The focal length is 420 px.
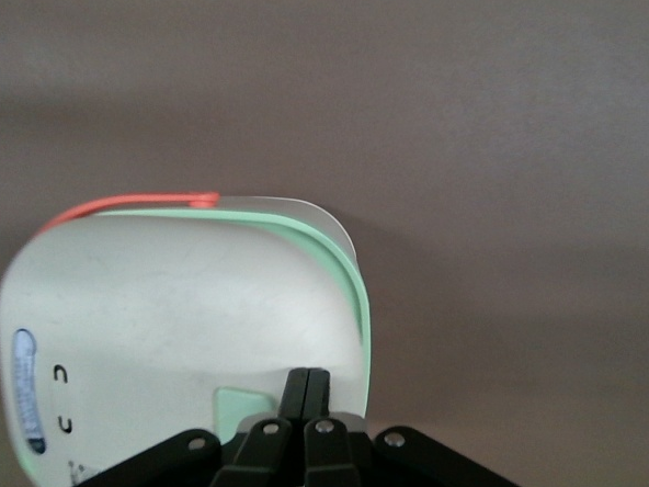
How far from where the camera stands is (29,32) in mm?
354

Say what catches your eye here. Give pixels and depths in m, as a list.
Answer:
- cream lid (181, 303): 0.170 m
- pale green button (245, 406): 0.169 m

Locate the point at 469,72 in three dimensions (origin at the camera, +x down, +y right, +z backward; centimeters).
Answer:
(-13.9, 11.8, -33.7)

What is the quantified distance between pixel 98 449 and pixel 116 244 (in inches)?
3.49

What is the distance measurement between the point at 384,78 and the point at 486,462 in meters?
0.366

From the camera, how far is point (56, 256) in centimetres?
17.5

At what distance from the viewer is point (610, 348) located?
372 millimetres

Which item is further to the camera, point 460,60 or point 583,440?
point 583,440

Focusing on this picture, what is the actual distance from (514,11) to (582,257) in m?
0.213

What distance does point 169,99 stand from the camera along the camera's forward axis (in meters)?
0.356

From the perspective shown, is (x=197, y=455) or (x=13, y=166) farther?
(x=13, y=166)

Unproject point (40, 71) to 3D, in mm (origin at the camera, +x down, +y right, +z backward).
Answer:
(-145, -240, -359)

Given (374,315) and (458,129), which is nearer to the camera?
(458,129)

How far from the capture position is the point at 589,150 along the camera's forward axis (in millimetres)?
342

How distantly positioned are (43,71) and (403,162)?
314 mm

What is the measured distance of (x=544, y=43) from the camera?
32.9cm

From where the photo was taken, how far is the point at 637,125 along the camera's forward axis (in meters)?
0.336

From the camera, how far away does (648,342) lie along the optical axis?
369 mm
